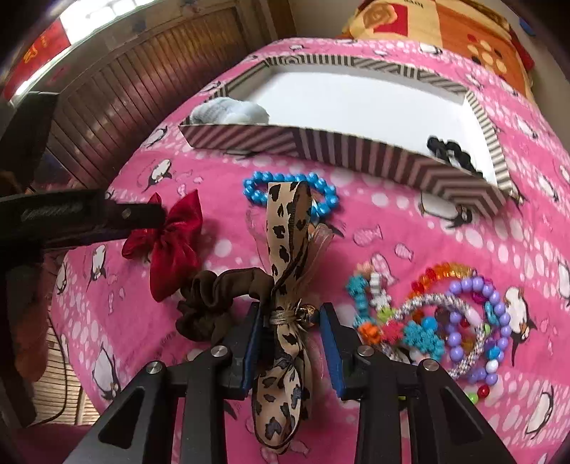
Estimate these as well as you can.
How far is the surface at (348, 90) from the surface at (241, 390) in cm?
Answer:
32.5 cm
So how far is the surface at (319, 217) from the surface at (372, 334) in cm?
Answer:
8.7 cm
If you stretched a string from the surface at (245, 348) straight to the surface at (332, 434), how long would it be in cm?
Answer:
8.0 cm
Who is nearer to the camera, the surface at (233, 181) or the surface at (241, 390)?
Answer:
The surface at (241, 390)
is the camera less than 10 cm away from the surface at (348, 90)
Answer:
Nope
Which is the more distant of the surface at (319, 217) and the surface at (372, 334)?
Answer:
The surface at (319, 217)
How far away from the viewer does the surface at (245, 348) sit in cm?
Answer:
8.0 cm
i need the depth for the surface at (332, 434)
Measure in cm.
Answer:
9.3 cm
